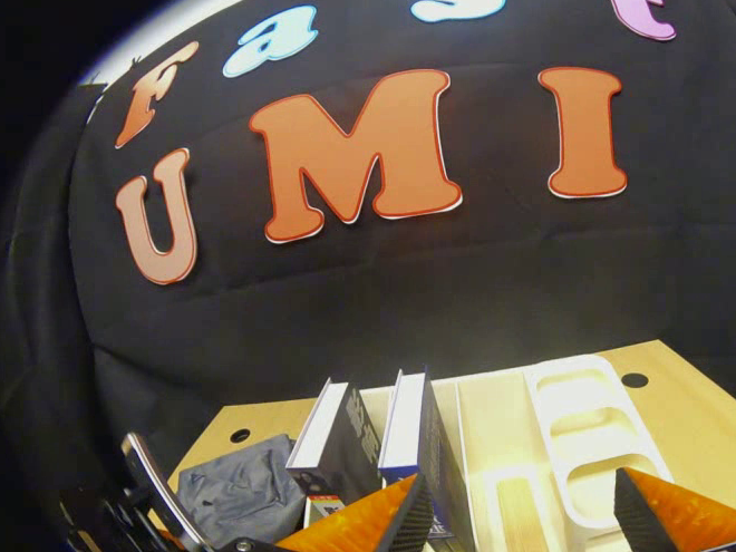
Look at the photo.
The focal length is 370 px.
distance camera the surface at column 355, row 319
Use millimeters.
681 millimeters.
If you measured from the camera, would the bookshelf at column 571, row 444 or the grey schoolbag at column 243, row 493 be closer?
The bookshelf.
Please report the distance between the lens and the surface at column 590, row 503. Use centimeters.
18.8 centimeters.
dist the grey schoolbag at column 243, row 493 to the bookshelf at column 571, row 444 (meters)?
0.479 meters.
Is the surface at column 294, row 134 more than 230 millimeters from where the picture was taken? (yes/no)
Yes.
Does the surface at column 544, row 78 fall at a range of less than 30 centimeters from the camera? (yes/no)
No.
